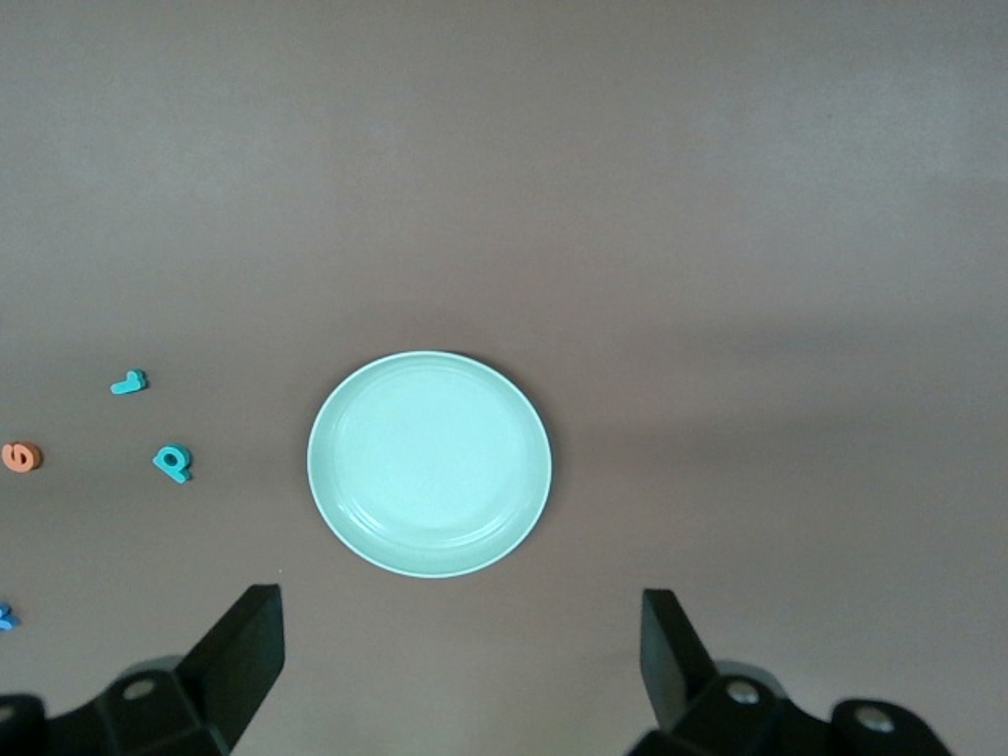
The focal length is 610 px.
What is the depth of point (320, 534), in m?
0.539
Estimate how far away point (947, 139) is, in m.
0.456
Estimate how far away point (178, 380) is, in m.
0.503
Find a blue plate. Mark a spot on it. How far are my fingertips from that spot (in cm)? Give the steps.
Where the fingertips would meet: pixel (467, 602), depth: about 16.4 cm
Blue plate: pixel (432, 465), depth: about 51.7 cm
Ahead = object depth - fingertip depth = 51.7 - 16.4 = 35.3 cm
Right of the fingertips: about -5.3 cm
Down from the fingertips: about 1.2 cm
Distance = sqrt(ahead^2 + right^2 + down^2) = sqrt(35.3^2 + (-5.3)^2 + 1.2^2) = 35.7 cm
